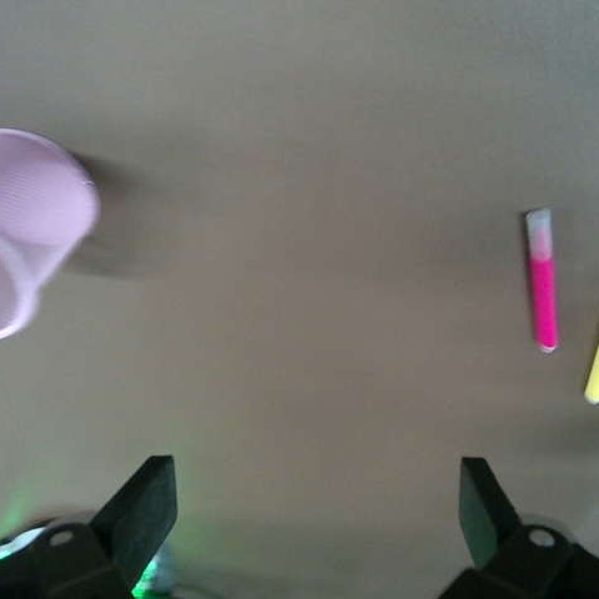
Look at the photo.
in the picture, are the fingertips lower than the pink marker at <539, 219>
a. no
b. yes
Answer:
b.
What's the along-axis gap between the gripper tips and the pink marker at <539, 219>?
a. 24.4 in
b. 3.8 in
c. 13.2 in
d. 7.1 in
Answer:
d.
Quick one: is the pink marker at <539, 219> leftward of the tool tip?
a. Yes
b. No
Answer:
b.
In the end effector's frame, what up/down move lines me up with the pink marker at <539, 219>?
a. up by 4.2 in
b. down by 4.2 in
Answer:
a.
